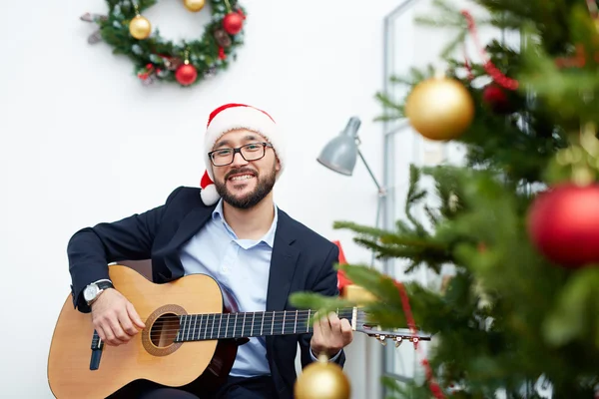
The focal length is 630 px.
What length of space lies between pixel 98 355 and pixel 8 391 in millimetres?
1024

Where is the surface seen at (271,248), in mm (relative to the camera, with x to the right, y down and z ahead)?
(-88, 153, 1959)

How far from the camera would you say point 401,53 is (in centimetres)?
288

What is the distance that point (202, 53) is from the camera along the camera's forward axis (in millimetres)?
2734

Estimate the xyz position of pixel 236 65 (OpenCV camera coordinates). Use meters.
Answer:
(-0.29, -0.61, 2.86)

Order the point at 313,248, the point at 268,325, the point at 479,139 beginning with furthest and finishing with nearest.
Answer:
the point at 313,248 > the point at 268,325 > the point at 479,139

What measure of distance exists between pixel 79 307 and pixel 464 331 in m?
1.36

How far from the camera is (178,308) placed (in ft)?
5.63

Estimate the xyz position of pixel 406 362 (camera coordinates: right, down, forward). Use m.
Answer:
(0.43, 0.66, 2.55)

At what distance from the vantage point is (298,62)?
293 cm

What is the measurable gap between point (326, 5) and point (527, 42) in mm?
2520

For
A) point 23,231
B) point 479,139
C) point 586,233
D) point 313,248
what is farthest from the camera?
point 23,231

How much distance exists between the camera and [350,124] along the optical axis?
2.60 m

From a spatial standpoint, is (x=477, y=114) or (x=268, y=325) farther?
(x=268, y=325)

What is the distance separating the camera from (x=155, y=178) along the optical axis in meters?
2.75

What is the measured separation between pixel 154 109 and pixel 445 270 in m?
1.89

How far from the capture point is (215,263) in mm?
1932

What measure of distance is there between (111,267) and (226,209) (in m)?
0.40

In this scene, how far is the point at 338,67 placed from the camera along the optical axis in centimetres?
296

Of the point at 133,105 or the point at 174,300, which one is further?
the point at 133,105

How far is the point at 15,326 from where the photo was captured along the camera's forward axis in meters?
2.54

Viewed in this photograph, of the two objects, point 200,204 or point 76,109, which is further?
point 76,109

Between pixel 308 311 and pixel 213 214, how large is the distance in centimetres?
64
